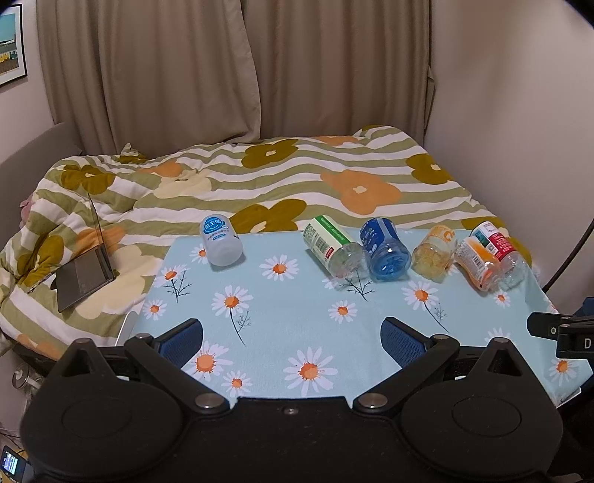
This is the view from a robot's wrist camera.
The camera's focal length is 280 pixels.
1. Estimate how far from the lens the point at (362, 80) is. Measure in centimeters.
129.3
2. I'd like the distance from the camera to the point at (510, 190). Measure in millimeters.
800
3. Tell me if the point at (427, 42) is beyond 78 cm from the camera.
Yes.
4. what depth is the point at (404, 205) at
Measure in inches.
34.6
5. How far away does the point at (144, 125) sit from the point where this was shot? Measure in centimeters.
134.2
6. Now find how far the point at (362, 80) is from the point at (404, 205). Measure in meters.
0.923
